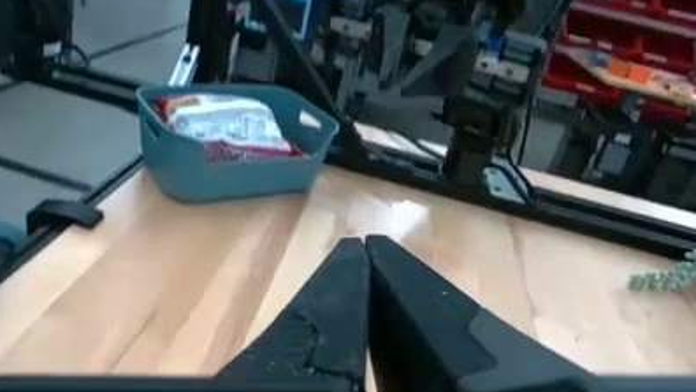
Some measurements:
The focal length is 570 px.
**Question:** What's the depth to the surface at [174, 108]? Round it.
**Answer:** Somewhere near 0.59 m.

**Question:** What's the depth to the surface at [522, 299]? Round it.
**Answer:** Somewhere near 0.56 m.

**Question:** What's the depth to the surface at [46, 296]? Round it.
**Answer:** Somewhere near 0.40 m.

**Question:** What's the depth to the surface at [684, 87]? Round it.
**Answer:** Somewhere near 2.93 m.

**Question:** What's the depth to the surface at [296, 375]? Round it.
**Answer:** Somewhere near 0.06 m.

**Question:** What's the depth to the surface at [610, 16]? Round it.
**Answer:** Somewhere near 3.53 m.

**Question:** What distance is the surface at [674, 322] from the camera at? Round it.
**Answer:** 0.59 m from the camera.

